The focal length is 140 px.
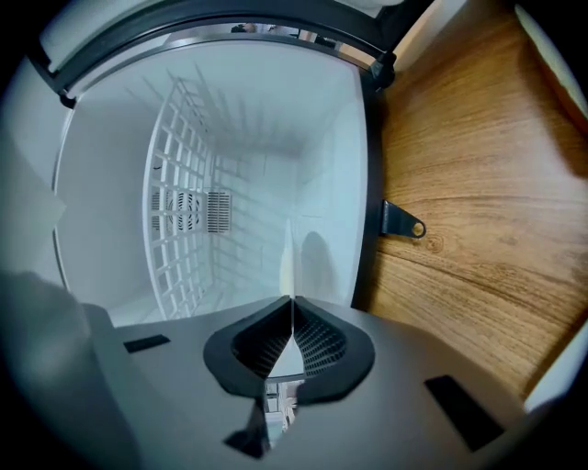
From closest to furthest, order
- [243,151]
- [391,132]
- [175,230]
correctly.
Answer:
[391,132]
[175,230]
[243,151]

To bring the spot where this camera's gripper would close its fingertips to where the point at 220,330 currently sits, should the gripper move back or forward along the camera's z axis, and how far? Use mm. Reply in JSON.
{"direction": "back", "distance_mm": 51}

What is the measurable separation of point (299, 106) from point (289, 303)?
254mm

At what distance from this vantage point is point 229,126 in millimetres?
210

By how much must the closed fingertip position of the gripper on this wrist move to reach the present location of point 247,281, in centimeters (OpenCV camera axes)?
(-10.5, 6.6, 20.4)

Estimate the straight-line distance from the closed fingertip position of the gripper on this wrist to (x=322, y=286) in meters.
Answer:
0.085

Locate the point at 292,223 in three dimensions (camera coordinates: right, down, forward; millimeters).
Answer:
(-5, -18, 313)

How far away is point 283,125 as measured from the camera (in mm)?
215

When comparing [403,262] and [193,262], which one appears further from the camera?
[193,262]

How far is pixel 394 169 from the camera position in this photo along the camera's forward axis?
0.417 ft

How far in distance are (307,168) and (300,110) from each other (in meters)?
0.100

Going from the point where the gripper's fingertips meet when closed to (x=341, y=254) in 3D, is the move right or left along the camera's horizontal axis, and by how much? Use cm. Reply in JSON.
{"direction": "right", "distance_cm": 5.6}

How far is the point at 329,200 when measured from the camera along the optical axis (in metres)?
0.167

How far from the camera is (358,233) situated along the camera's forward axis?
4.73 inches

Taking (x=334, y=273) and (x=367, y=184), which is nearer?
(x=367, y=184)

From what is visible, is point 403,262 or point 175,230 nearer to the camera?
point 403,262

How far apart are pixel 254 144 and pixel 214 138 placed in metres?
0.087

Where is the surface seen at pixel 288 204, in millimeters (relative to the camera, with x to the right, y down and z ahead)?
(-15, -61, 306)

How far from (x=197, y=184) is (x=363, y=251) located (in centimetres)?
28.6

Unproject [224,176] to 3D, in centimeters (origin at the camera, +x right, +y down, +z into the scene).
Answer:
(-15.0, -11.8, 26.9)

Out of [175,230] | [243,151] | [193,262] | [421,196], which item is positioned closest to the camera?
[421,196]

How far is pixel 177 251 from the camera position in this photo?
0.169 meters

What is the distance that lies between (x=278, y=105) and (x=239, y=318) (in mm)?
259

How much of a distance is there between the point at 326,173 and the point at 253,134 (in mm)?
186

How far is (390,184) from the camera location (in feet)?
0.443

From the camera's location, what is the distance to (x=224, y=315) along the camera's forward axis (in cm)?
7.0

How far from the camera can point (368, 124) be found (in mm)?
106
